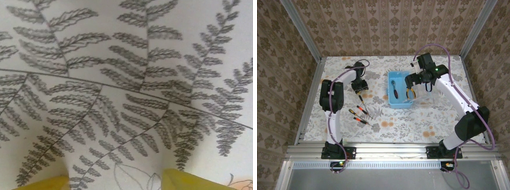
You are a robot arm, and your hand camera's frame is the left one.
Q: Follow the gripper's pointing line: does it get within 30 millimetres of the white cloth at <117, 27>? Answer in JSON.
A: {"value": false}
